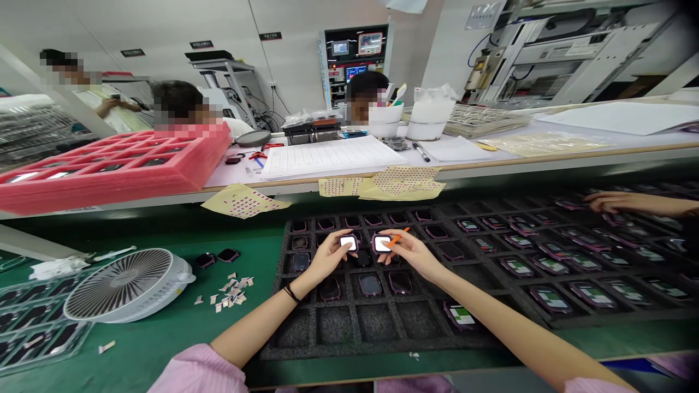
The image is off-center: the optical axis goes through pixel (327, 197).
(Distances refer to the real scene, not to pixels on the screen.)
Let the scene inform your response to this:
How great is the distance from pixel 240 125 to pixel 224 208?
90.0cm

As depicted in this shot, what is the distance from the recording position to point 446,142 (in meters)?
0.429

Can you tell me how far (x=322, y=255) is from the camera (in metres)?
0.328

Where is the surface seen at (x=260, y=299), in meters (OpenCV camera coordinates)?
(-0.141, 0.285, 0.366)

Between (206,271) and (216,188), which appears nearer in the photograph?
(216,188)

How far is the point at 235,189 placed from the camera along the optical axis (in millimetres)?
353

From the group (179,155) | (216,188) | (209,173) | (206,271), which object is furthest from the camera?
(206,271)

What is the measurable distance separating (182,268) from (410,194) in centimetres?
57.5

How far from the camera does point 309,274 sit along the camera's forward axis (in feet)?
1.021

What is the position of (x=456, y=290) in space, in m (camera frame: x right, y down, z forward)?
(0.204, 0.193, 0.274)

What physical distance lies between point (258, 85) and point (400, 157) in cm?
303.4

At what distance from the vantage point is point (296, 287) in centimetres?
29.7

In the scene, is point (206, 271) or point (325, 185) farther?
point (206, 271)

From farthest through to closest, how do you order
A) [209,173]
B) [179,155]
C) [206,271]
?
[206,271]
[209,173]
[179,155]

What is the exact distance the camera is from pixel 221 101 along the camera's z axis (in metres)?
1.806

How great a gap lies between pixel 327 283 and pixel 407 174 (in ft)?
1.193

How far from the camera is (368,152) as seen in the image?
0.407 meters

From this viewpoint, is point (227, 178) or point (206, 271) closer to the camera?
point (227, 178)

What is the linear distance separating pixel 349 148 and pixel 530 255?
0.512 m

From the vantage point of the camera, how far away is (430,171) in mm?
348

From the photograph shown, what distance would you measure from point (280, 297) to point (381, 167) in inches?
13.83

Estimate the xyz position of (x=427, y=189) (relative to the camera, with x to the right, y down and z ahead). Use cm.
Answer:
(22.5, -2.4, 39.1)

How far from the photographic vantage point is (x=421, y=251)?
30.5 cm
